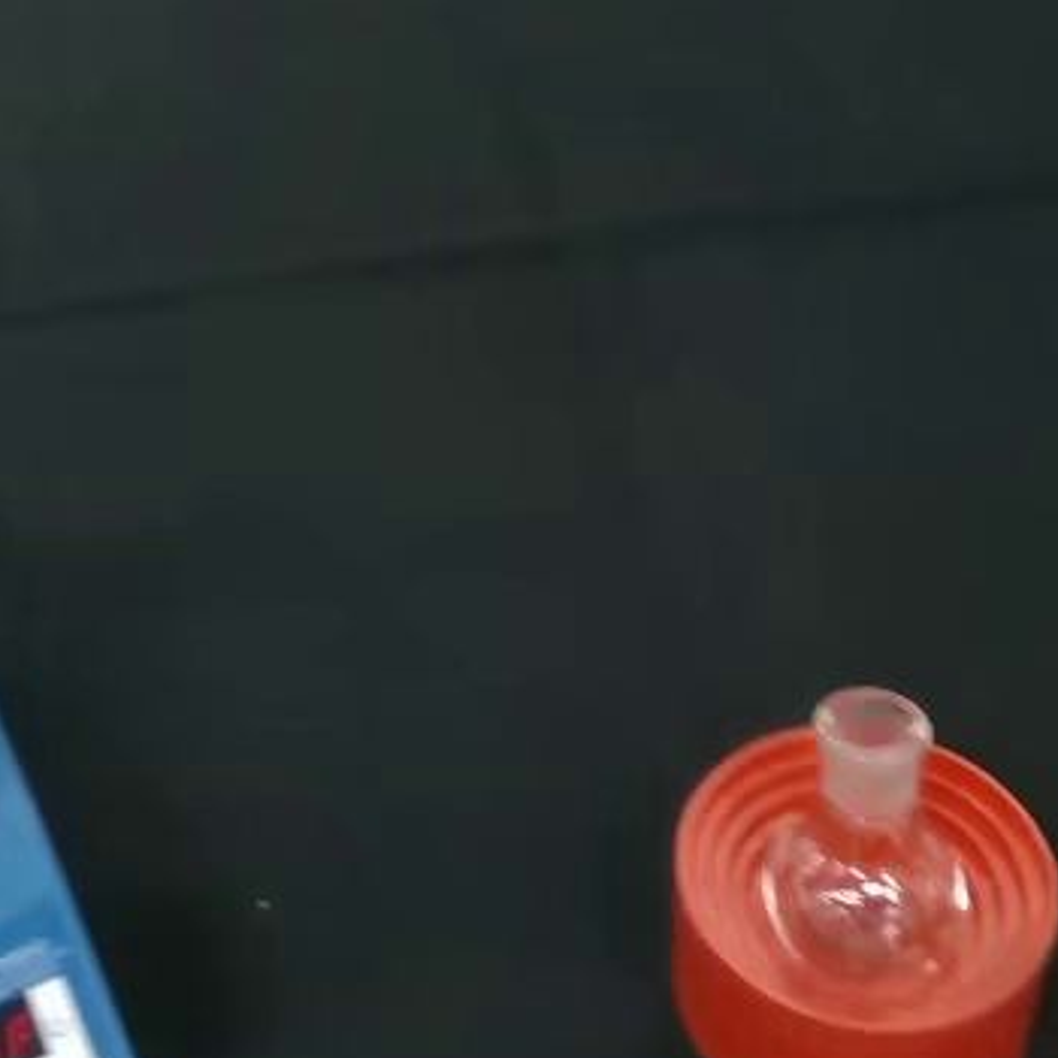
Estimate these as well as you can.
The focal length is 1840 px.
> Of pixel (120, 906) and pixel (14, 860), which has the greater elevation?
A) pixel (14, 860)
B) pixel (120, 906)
A
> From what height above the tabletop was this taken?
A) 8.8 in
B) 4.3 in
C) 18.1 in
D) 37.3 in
C
